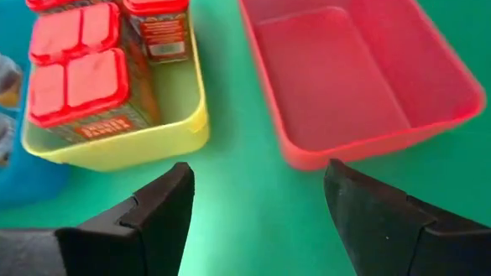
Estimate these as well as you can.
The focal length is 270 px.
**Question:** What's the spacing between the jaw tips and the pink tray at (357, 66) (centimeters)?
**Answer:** My estimate: 20.4 centimeters.

